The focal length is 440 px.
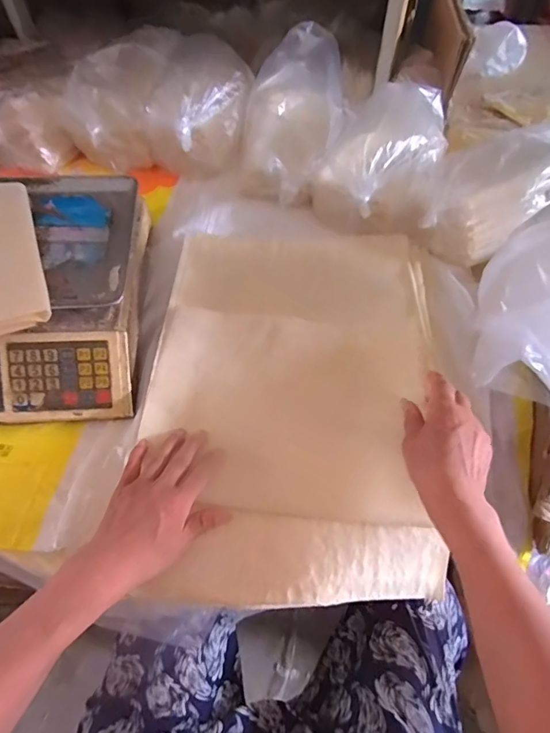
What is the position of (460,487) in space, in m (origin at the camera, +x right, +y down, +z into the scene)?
(0.146, 0.095, 0.346)

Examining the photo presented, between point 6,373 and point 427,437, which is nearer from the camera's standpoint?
point 427,437

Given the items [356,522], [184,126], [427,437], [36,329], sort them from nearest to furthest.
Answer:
[427,437], [356,522], [36,329], [184,126]

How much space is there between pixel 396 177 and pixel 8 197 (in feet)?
1.645

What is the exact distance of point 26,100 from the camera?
69.4 cm

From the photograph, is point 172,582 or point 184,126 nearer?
point 172,582

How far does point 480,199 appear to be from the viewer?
566 millimetres

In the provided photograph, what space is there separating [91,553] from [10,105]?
27.44 inches

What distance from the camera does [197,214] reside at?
0.669m

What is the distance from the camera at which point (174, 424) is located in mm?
471

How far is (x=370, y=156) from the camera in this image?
0.596 metres

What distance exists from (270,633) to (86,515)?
1.839ft

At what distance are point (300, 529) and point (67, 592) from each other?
8.05 inches

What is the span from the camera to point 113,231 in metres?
0.544

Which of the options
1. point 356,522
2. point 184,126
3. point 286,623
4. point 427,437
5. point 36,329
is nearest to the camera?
point 427,437

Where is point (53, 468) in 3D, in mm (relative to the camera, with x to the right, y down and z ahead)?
(-232, 107, 459)

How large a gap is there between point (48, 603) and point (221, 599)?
0.143 m

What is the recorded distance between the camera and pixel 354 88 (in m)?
0.798

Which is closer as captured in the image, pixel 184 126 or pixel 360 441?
pixel 360 441

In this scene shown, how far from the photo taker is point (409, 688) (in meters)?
0.430

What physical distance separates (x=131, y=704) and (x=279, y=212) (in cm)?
63.1

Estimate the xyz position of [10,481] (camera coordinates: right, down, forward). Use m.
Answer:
(-0.272, 0.119, 0.451)

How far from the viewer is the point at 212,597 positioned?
397 millimetres
